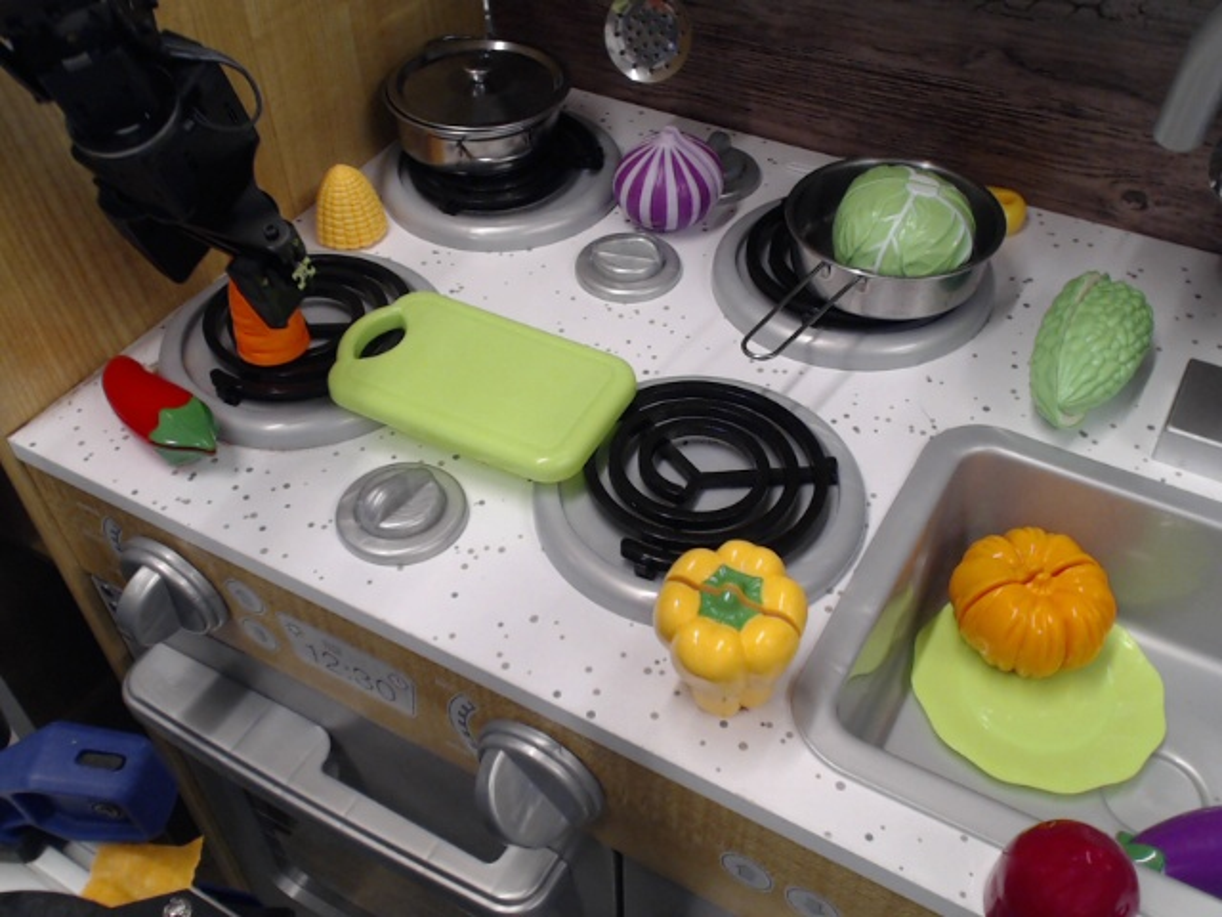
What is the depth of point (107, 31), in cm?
36.7
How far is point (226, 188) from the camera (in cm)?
43.8
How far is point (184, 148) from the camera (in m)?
0.413
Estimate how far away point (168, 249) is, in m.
0.488
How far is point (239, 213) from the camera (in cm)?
43.2
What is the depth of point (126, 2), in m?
0.355
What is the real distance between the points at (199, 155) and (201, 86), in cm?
2.5
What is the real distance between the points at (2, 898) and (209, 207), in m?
0.261
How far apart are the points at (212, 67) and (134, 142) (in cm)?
4.1
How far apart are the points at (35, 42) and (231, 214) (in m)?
0.087
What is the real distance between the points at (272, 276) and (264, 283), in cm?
0.5
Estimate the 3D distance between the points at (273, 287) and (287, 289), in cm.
2.4
